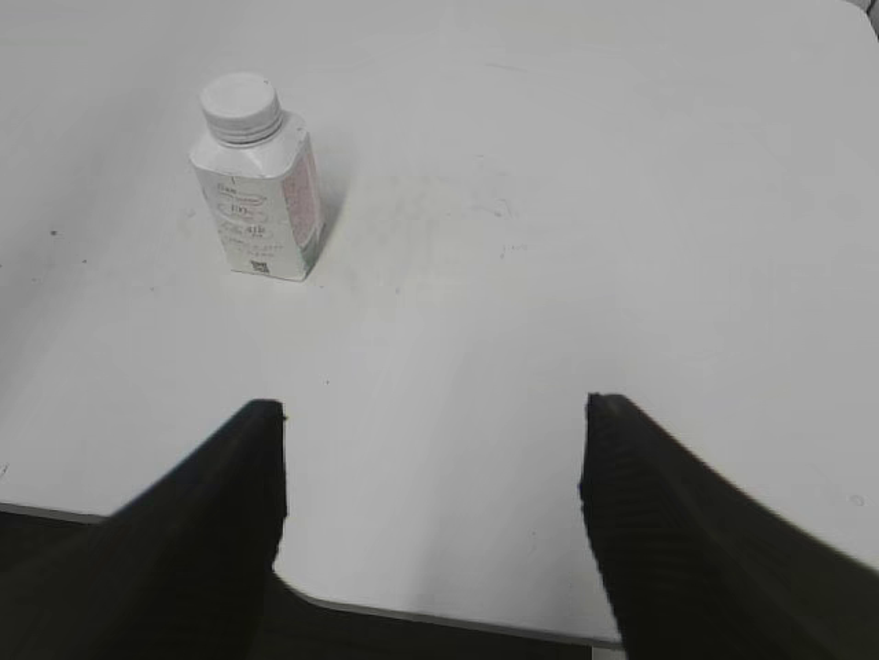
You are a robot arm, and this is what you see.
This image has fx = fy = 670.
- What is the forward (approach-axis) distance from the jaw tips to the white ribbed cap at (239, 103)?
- 26.6 cm
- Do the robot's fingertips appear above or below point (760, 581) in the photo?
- Above
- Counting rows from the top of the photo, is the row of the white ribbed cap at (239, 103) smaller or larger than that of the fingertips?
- Smaller
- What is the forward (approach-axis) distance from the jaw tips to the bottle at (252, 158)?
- 26.4 cm
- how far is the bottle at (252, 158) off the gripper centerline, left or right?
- 9.3 cm to the left
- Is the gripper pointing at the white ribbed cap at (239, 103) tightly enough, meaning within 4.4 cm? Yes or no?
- No
